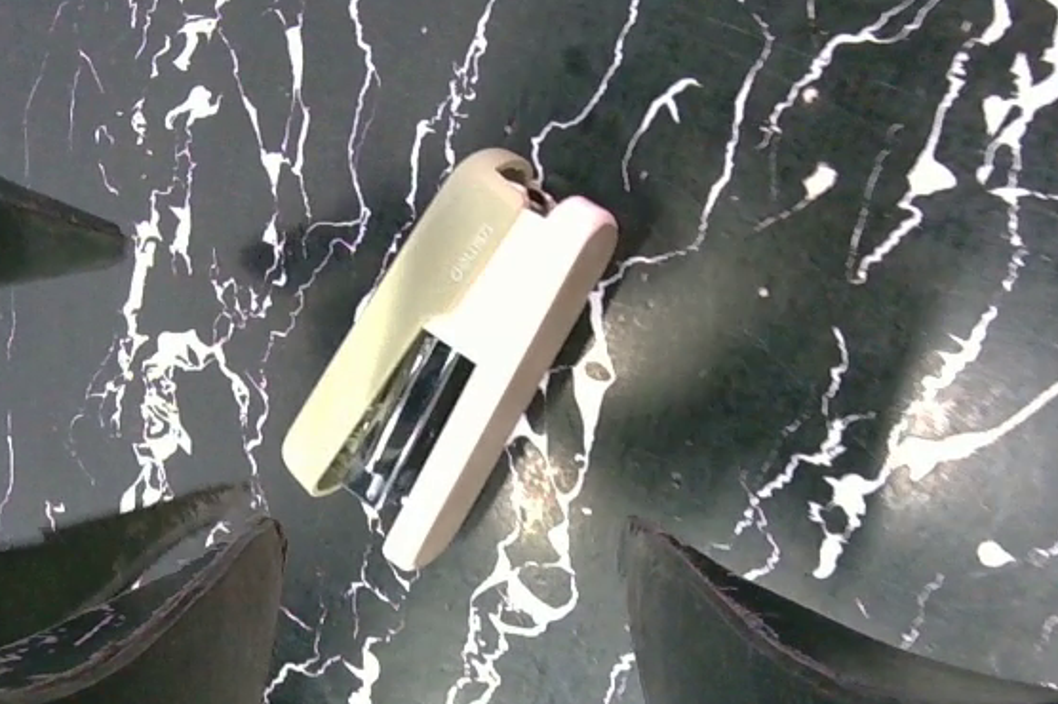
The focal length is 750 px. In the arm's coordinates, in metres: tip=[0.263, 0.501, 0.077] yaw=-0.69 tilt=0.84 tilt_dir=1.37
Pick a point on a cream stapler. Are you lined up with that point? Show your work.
Cream stapler: at (410, 415)
Where the gripper would land if lowered straight down: (560, 483)
Error right in the picture ≈ -0.031 m
Error up in the picture ≈ 0.020 m
Picture right, in the arm's axes = (cos(yaw), sin(yaw)) = (cos(-0.69), sin(-0.69)) = (0.771, -0.637)
Picture up, in the arm's axes = (-sin(yaw), cos(yaw)) = (0.637, 0.771)
Move = error right × picture right + error up × picture up = -0.031 × (0.771, -0.637) + 0.020 × (0.637, 0.771) = (-0.011, 0.035) m
Target = tip + move = (0.263, 0.501) + (-0.011, 0.035) = (0.252, 0.536) m
Distance to move = √((-0.011)² + 0.035²) = 0.037 m
Lined up (within 0.02 m)? 0.037 ≥ 0.02, so no
